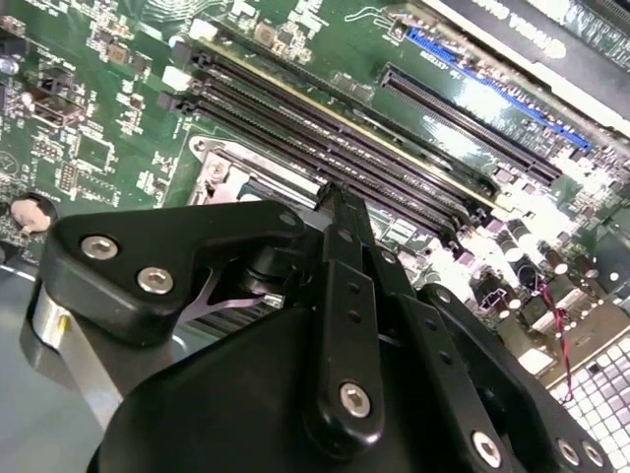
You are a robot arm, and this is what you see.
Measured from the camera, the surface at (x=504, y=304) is 0.210 metres away.
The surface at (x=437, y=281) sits 0.212 metres from the camera.
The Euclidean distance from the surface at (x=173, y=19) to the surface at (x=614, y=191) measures 0.212 metres.
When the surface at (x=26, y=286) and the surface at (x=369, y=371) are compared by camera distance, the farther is the surface at (x=26, y=286).
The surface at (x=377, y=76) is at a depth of 0.163 metres.
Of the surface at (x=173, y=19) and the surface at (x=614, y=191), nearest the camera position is the surface at (x=173, y=19).
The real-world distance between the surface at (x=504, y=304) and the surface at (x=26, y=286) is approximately 0.268 metres.
